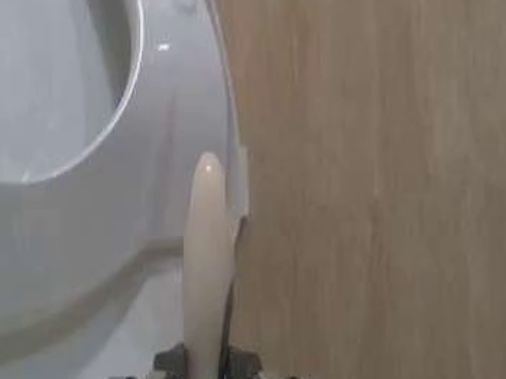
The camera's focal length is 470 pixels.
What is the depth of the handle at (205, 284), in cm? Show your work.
Actual span ~ 1.9 cm
Opposite edges: (183, 284), (232, 286)
Apparent span = sqrt((232 - 183)**2 + (286 - 284)**2) = 49 px
Depth = focal length * actual span / apparent span = 470 * 1.9 / 49 = 18.2 cm
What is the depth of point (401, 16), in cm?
62.6
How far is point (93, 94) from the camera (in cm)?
39.4
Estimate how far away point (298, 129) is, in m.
0.741
